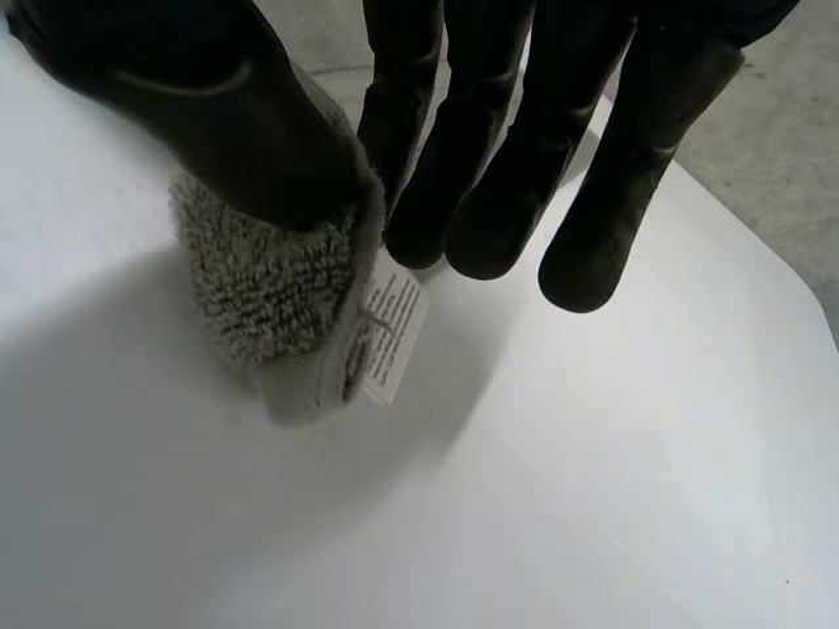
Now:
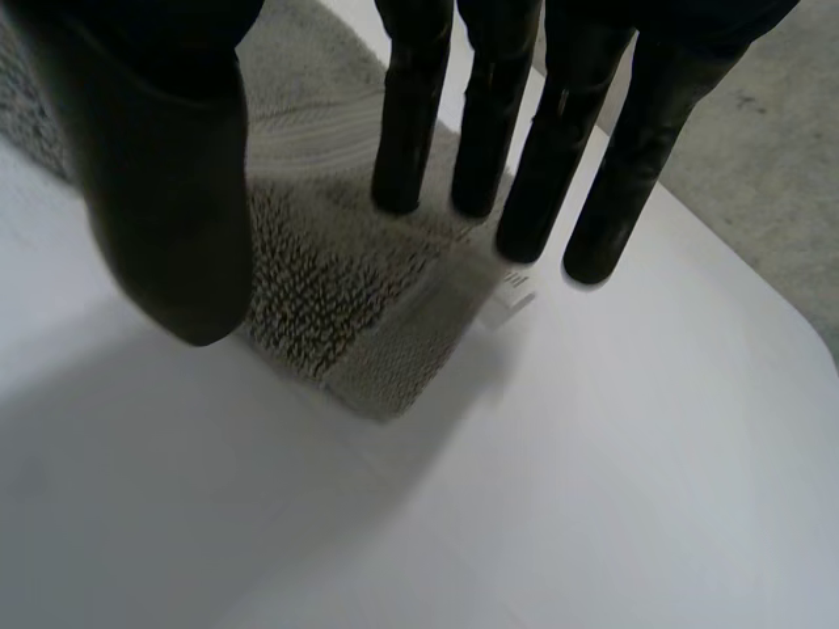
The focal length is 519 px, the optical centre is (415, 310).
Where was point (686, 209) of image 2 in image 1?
[687, 173]
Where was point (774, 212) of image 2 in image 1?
[770, 175]
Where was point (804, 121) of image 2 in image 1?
[801, 85]
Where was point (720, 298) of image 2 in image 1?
[722, 258]
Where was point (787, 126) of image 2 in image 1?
[784, 90]
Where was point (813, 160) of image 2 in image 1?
[809, 123]
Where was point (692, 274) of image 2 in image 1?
[697, 237]
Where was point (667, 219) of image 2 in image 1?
[671, 184]
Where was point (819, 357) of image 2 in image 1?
[813, 310]
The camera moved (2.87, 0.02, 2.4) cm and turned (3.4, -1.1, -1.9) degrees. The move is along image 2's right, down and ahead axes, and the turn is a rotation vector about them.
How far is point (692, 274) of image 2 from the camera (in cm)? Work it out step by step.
In image 1: (697, 237)
Lens distortion: small
Corrected for the turn = (697, 237) rotated by (-3.4, 1.1, 1.9) degrees = (710, 277)
Disparity in x = 710 − 692 = 18 px
Pixels from centre = 710 − 415 = 295 px
Depth = (focal length × move right − pixels from centre × move ahead) / disparity = (519 × 2.87 − 295 × 2.4) / 18 = (1489.53 − 708) / 18 = 781.53 / 18 = 43.4 cm
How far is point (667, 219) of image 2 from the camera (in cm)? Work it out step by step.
In image 1: (671, 184)
Lens distortion: small
Corrected for the turn = (671, 184) rotated by (-3.4, 1.1, 1.9) degrees = (684, 224)
Disparity in x = 684 − 667 = 17 px
Pixels from centre = 684 − 415 = 269 px
Depth = (focal length × move right − pixels from centre × move ahead) / disparity = (519 × 2.87 − 269 × 2.4) / 17 = (1489.53 − 645.6) / 17 = 843.93 / 17 = 49.6 cm
